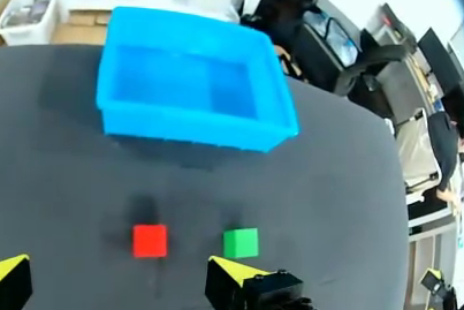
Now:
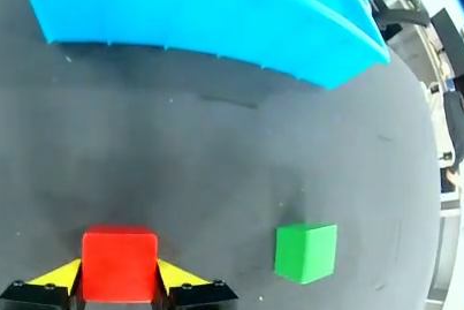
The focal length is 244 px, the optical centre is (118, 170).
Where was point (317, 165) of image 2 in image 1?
[252, 199]
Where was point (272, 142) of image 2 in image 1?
[221, 188]
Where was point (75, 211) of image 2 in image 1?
[120, 220]
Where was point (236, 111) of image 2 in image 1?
[200, 172]
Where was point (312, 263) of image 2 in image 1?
[241, 248]
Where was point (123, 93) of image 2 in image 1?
[143, 164]
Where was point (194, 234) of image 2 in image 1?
[176, 233]
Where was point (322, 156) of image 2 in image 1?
[257, 194]
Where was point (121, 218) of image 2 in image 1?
[142, 224]
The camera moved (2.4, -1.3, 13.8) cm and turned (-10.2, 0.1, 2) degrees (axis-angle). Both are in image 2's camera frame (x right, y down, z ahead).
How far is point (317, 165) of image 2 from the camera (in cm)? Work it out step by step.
In image 1: (252, 199)
Lens distortion: too large to triangulate
Depth by eye ≈ 12.9 cm
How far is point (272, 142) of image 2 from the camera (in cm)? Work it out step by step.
In image 1: (221, 188)
Lens distortion: too large to triangulate
Depth by eye ≈ 12.9 cm
